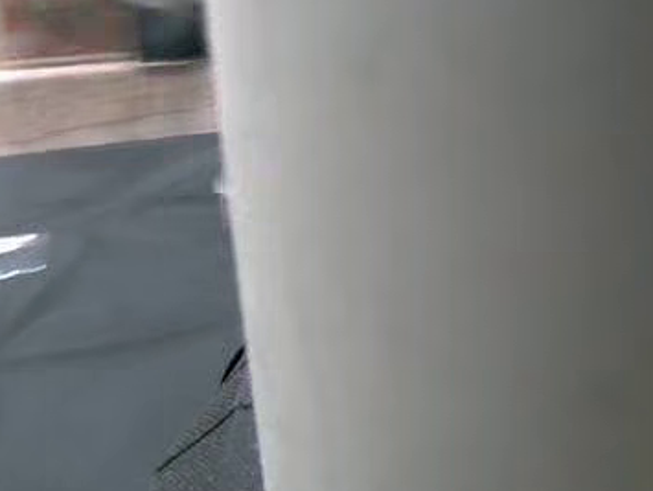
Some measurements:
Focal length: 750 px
Check whether the distance from the camera to the leg near [545, 205] exceeds 4.2 inches. Reply YES or NO.
NO
depth of the surface at [65, 32]
[inches]
40.2 inches
Determine whether the surface at [54, 293] is located at a distance greater than 30 inches from the camera. Reply YES or NO.
NO
What's the camera depth reading for the surface at [201, 471], in inches?
2.9 inches
